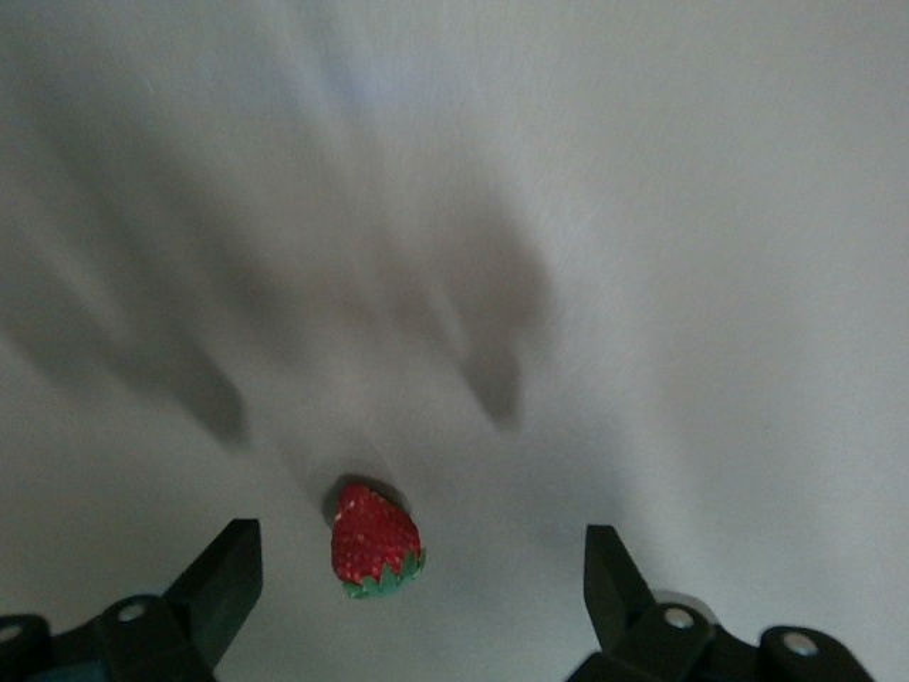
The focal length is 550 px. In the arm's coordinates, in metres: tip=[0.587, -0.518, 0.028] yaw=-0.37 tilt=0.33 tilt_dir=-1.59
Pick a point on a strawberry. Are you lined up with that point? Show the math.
Strawberry: pixel (377, 550)
Spot straight below the gripper: (418, 489)
Error right in the picture ≈ -0.014 m
Error up in the picture ≈ -0.003 m
Picture right, in the arm's axes = (cos(yaw), sin(yaw)) = (cos(-0.37), sin(-0.37)) = (0.932, -0.362)
Picture up, in the arm's axes = (-sin(yaw), cos(yaw)) = (0.362, 0.932)
Move = error right * picture right + error up * picture up = -0.014 * (0.932, -0.362) + (-0.003) * (0.362, 0.932) = (-0.014, 0.002) m
Target = tip + move = (0.587, -0.518) + (-0.014, 0.002) = (0.573, -0.516) m
Distance to move = sqrt((-0.014)^2 + 0.002^2) = 0.014 m
Lined up (within 0.02 m)? 0.014 < 0.02, so yes
